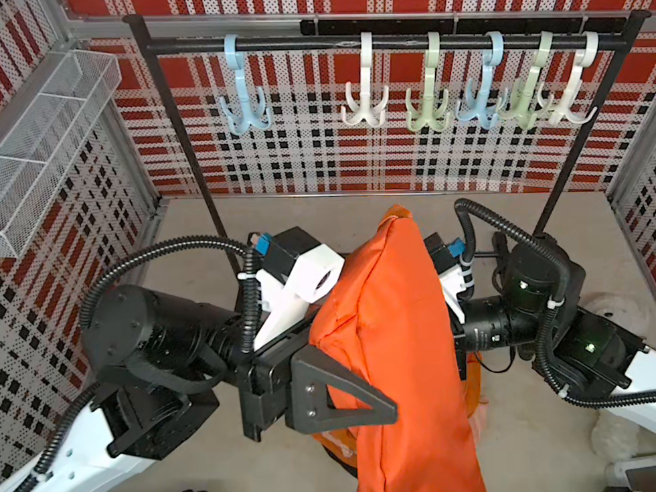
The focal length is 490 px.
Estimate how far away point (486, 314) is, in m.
0.525
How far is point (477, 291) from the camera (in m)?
0.531
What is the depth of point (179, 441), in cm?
42.1
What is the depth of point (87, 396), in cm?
42.4
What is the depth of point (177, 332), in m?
0.354
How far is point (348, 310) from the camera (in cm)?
34.5
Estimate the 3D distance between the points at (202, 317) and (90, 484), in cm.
16.8
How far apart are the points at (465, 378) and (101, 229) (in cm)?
88.7
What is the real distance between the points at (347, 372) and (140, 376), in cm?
13.9
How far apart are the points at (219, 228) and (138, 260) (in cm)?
54.8
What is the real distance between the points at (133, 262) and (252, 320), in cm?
9.3
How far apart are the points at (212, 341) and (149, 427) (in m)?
0.086
